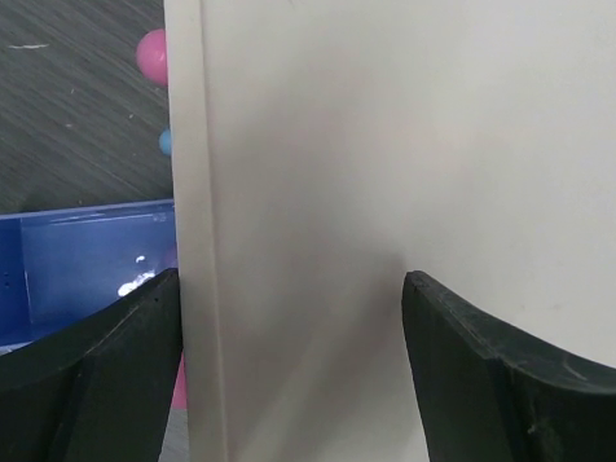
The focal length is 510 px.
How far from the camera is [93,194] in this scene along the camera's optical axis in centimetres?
35.4

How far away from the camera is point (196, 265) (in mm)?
136

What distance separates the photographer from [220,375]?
138 millimetres

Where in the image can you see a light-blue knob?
(166, 143)

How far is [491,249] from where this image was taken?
6.32 inches

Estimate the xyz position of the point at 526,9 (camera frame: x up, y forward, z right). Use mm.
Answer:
(73, 166, 72)

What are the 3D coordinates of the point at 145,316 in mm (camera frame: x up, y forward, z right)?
(-19, 110, -35)

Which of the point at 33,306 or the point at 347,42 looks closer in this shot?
the point at 347,42

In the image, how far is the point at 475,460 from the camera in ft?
0.29

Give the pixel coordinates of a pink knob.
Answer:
(152, 55)

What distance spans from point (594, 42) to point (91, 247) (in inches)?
12.46

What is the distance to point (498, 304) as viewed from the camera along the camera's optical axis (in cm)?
16.1

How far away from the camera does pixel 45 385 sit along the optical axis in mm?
69

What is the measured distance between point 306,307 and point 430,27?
9.4cm

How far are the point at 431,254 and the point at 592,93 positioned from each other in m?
0.08

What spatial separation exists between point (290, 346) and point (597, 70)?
0.14 metres

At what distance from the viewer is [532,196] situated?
16.5 cm

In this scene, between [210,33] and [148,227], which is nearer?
[210,33]

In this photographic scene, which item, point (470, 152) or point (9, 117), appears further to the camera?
point (9, 117)
